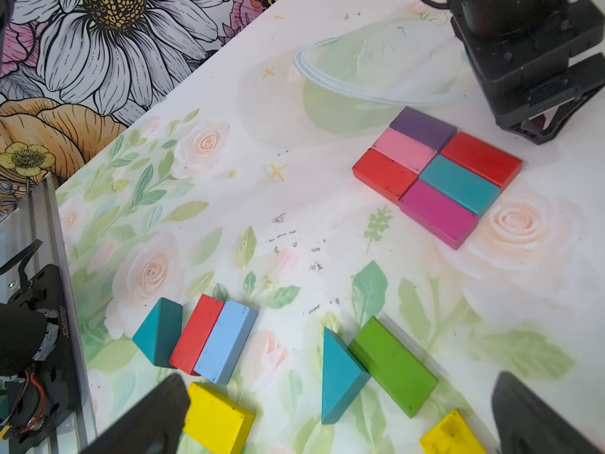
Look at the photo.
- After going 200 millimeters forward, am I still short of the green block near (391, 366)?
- no
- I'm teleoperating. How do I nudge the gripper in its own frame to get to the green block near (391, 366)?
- 3.6 centimeters right, 9.9 centimeters down, 8.5 centimeters forward
